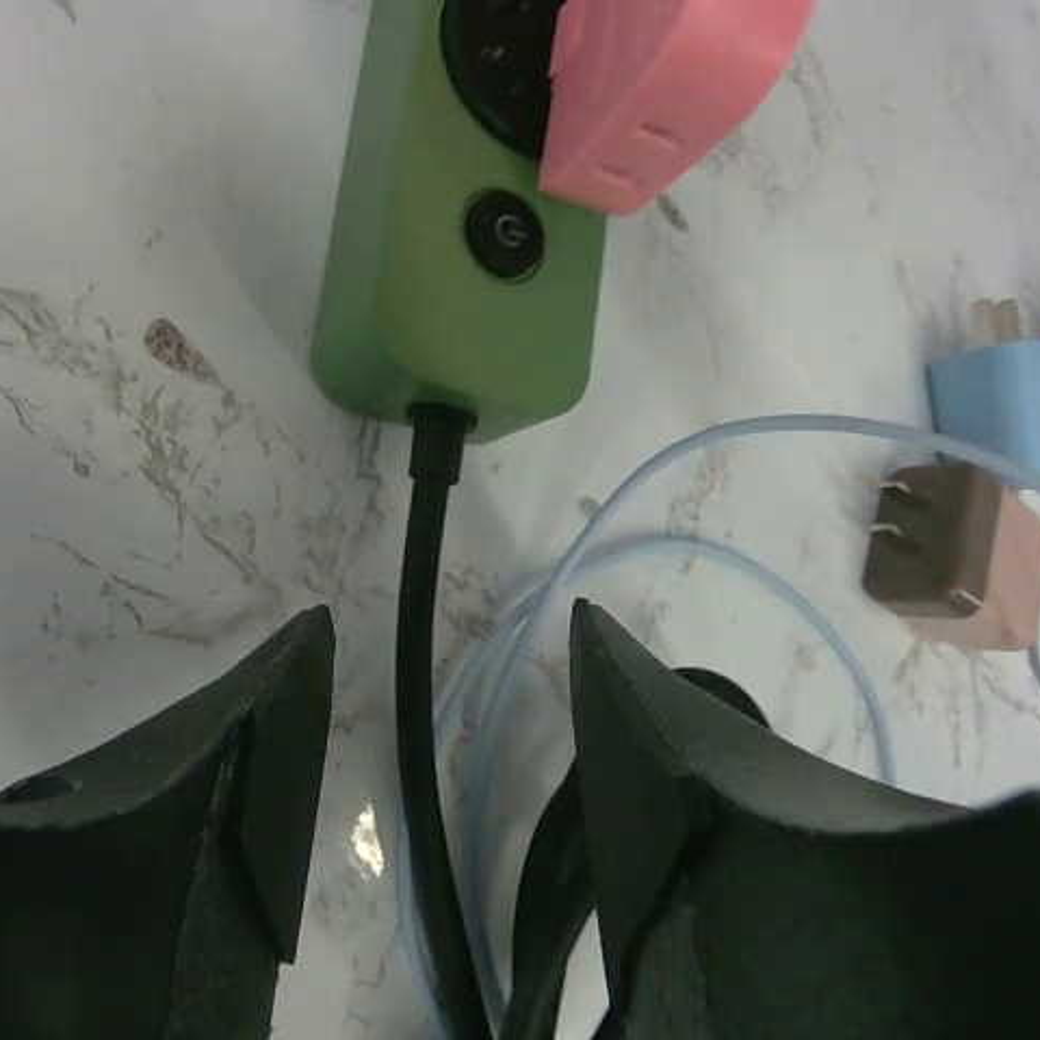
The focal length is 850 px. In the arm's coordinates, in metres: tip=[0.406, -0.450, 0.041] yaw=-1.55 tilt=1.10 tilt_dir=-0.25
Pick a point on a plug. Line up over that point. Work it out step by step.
Plug: at (958, 553)
Where the gripper would land: (429, 631)
Error right in the picture ≈ 0.146 m
Error up in the picture ≈ 0.021 m
Picture right, in the arm's axes = (cos(yaw), sin(yaw)) = (cos(-1.55), sin(-1.55)) = (0.021, -1.000)
Picture up, in the arm's axes = (-sin(yaw), cos(yaw)) = (1.000, 0.021)
Move = error right * picture right + error up * picture up = 0.146 * (0.021, -1.000) + 0.021 * (1.000, 0.021) = (0.024, -0.146) m
Goal = tip + move = (0.406, -0.450) + (0.024, -0.146) = (0.430, -0.596) m
Distance to move = sqrt(0.024^2 + (-0.146)^2) = 0.148 m
Lined up before moving (within 0.02 m)? 0.148 >= 0.02, so no
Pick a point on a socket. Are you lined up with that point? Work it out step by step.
Socket: at (462, 276)
Where the gripper would land: (429, 631)
Error right in the picture ≈ -0.004 m
Error up in the picture ≈ 0.061 m
Picture right, in the arm's axes = (cos(yaw), sin(yaw)) = (cos(-1.55), sin(-1.55)) = (0.021, -1.000)
Picture up, in the arm's axes = (-sin(yaw), cos(yaw)) = (1.000, 0.021)
Move = error right * picture right + error up * picture up = -0.004 * (0.021, -1.000) + 0.061 * (1.000, 0.021) = (0.061, 0.005) m
Goal = tip + move = (0.406, -0.450) + (0.061, 0.005) = (0.467, -0.445) m
Distance to move = sqrt(0.061^2 + 0.005^2) = 0.061 m
Lined up (within 0.02 m)? 0.061 >= 0.02, so no
